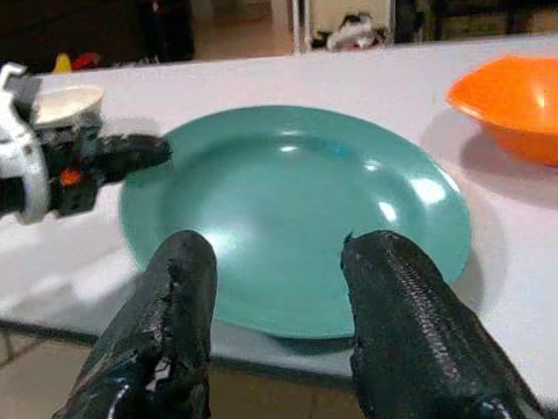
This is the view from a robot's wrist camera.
What distance separates pixel (x=207, y=244) from the camera?
95mm
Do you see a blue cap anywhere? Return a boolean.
false
Check whether the camera can see a plate. Return a boolean.
true
how far pixel (x=288, y=112) from pixel (x=536, y=363)
245mm
